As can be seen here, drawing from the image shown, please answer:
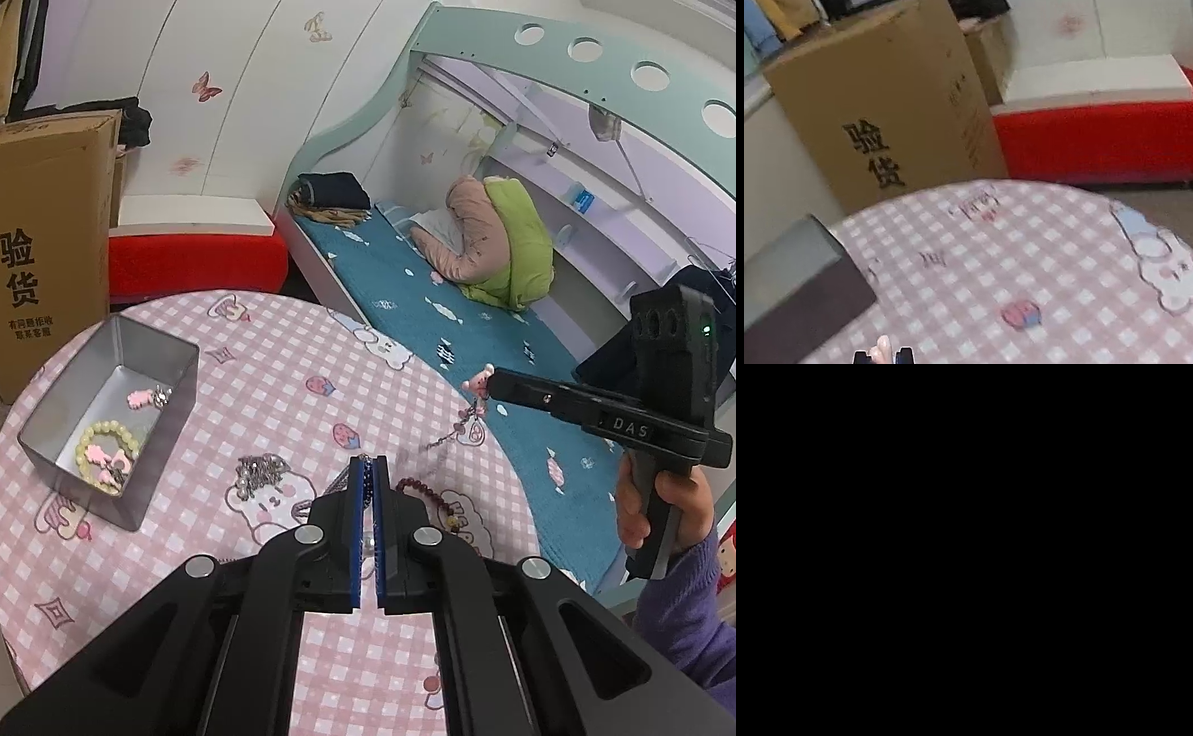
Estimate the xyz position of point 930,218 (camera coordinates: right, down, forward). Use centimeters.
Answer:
(-4.1, 3.9, 43.7)

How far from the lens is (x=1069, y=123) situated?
4.253 feet

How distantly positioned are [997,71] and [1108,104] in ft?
1.254

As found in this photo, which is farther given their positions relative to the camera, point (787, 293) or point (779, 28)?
point (779, 28)

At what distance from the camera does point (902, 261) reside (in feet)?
1.289

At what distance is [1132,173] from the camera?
1.336m

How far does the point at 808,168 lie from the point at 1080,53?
107.8 centimetres

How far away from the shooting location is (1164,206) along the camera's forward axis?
1.318 meters

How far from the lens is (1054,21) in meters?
1.450

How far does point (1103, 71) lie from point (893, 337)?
4.282 feet

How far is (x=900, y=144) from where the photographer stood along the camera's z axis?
104.8cm

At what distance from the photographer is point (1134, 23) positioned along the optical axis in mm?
1366

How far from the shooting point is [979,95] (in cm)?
121.6

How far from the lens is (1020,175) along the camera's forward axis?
146.8 cm

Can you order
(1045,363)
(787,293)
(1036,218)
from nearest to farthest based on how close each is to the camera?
(1045,363), (787,293), (1036,218)

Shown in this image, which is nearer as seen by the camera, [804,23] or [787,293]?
[787,293]

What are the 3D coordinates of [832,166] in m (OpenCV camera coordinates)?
(-0.391, -0.054, 1.150)

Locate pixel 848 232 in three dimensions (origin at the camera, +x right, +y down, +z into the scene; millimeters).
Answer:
(-140, 58, 461)

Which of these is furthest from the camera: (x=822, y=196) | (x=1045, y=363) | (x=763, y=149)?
(x=822, y=196)

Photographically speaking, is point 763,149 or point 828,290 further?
point 763,149

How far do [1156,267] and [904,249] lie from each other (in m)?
0.243

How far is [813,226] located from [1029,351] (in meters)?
0.231

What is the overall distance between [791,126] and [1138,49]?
125.6cm
